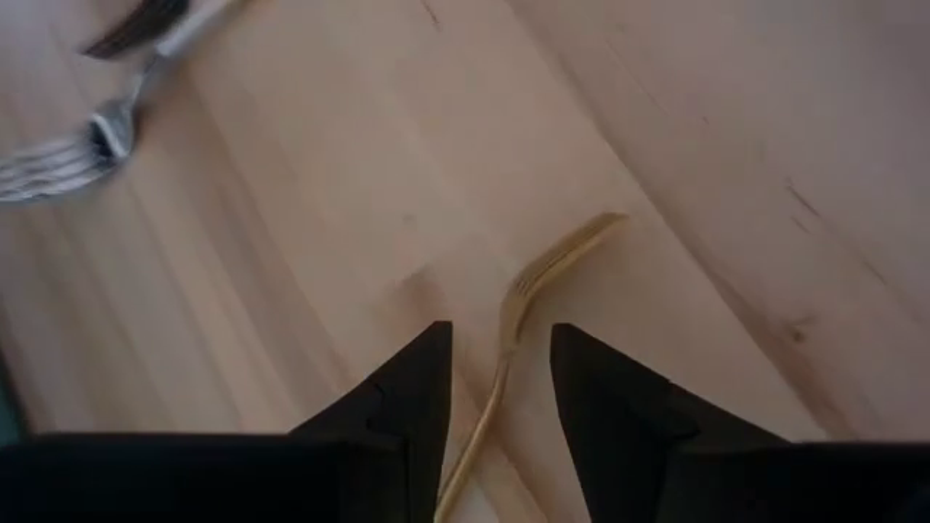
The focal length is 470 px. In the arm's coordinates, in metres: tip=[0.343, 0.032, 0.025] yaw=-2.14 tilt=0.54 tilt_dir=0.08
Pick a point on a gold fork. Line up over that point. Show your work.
Gold fork: at (516, 308)
Where the gripper would land: (543, 336)
Error right in the picture ≈ -0.008 m
Error up in the picture ≈ 0.008 m
Picture right, in the arm's axes = (cos(yaw), sin(yaw)) = (cos(-2.14), sin(-2.14)) = (-0.539, -0.842)
Picture up, in the arm's axes = (-sin(yaw), cos(yaw)) = (0.842, -0.539)
Move = error right × picture right + error up × picture up = -0.008 × (-0.539, -0.842) + 0.008 × (0.842, -0.539) = (0.011, 0.002) m
Goal = tip + move = (0.343, 0.032) + (0.011, 0.002) = (0.354, 0.034) m
Distance to move = √(0.011² + 0.002²) = 0.011 m
Lined up before moving (within 0.02 m)? 0.011 < 0.02, so yes
